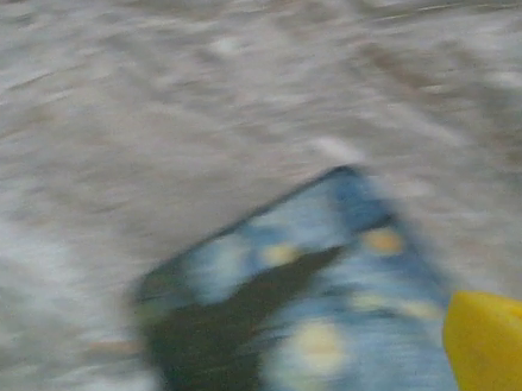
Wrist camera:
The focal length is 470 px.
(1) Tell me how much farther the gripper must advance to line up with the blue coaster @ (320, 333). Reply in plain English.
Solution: About 6.9 cm.
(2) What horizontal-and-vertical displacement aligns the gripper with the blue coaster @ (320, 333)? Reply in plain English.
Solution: 4.4 cm right and 8.0 cm down.
